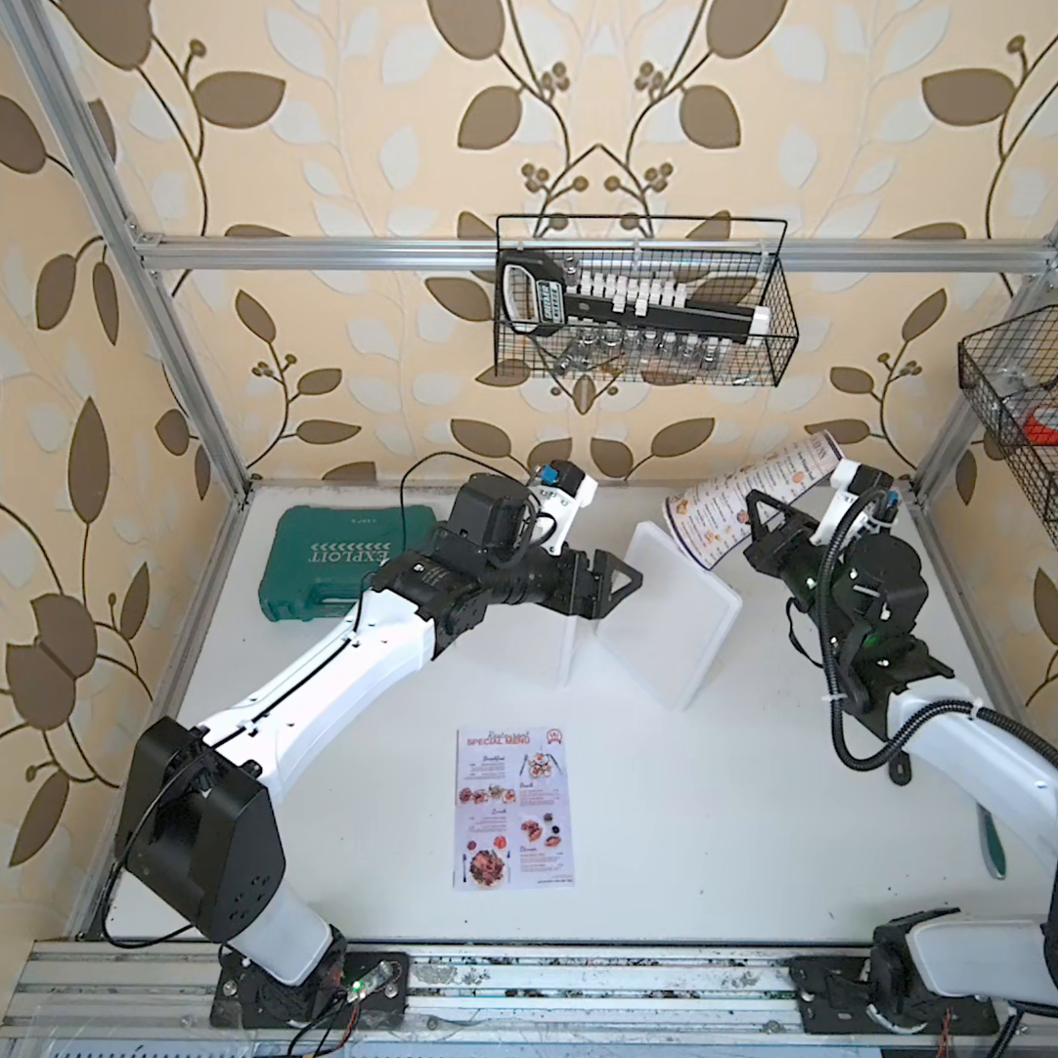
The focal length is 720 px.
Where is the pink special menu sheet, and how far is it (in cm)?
(511, 810), 88.3 cm
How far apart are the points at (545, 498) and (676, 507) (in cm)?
23.5
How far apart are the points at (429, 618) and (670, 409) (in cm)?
70.5
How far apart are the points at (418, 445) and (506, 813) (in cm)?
62.0
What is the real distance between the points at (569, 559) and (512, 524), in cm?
8.2
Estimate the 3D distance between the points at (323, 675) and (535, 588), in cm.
24.0
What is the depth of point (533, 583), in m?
0.68
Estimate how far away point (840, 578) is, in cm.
64.4
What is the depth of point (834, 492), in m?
0.71
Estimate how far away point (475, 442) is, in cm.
119.7
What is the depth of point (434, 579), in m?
0.59
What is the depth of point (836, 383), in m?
1.11
